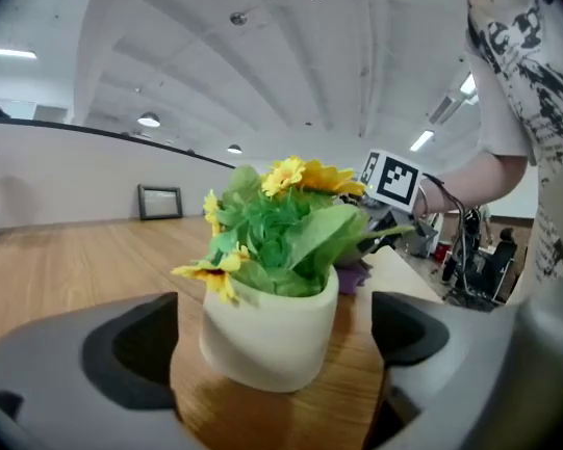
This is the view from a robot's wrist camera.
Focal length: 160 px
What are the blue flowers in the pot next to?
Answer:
The flowers in the pot are yellow, and they're next to green leaves.
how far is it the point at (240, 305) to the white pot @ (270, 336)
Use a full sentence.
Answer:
The distance separating the point at (240, 305) and the white pot @ (270, 336) is roughly 0.02 m.
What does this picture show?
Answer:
It shows a gripper's jaws on either side of a pale pot of yellow flowers on a wooden surface, with a person at the right in a large white-ceilinged room.
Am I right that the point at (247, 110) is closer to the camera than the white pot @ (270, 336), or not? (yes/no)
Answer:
no
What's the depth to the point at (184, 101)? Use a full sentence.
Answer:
Looking through the camera, the point at (184, 101) is about 3.34 m away.
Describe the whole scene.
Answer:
A pale pot holding green leaves and yellow flowers sits on a wooden surface, between the two jaws of a gripper. On the right, a person's arm is near a white cube-like device with a black and white square marker. Behind are a low pale wall, a small dark-framed object, and a white ceiling with lights.
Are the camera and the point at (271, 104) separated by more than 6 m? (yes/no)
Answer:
no
